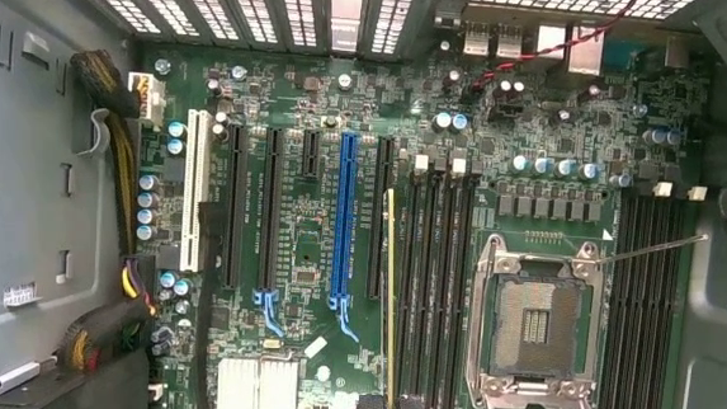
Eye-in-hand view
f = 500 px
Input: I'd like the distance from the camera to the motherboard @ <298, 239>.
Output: Along the camera's viewing axis, the motherboard @ <298, 239> is 282 mm out.
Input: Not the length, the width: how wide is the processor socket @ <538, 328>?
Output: The estimated width of the processor socket @ <538, 328> is 77 mm.
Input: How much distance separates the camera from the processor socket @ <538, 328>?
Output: The camera sees the processor socket @ <538, 328> at a depth of 290 mm.
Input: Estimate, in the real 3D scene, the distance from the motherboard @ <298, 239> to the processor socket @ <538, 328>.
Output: The processor socket @ <538, 328> lies at a distance from the motherboard @ <298, 239> of about 148 mm.
